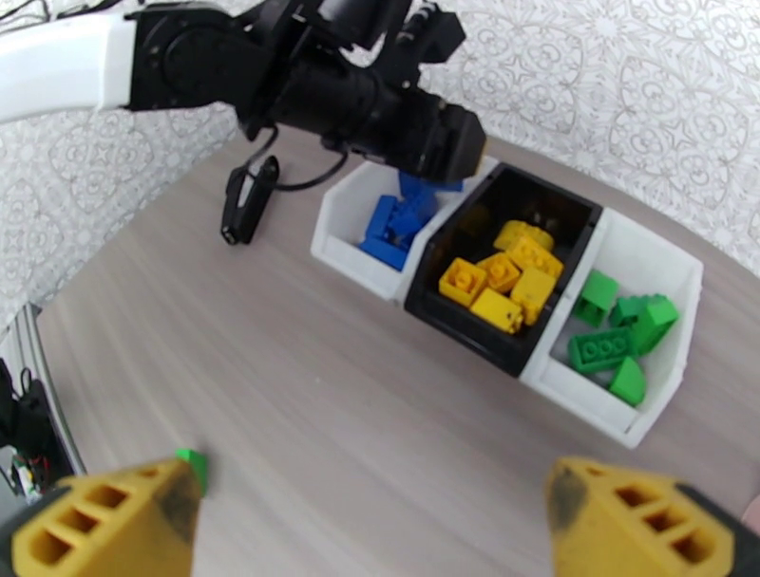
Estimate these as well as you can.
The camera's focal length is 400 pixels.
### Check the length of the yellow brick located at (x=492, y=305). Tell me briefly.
I'd put the yellow brick located at (x=492, y=305) at 0.05 m.

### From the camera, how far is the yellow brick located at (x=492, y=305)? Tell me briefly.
Maybe 0.34 m.

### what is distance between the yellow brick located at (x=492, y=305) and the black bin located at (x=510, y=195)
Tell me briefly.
They're about 0.13 m apart.

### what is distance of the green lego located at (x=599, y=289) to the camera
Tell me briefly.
0.33 m or so.

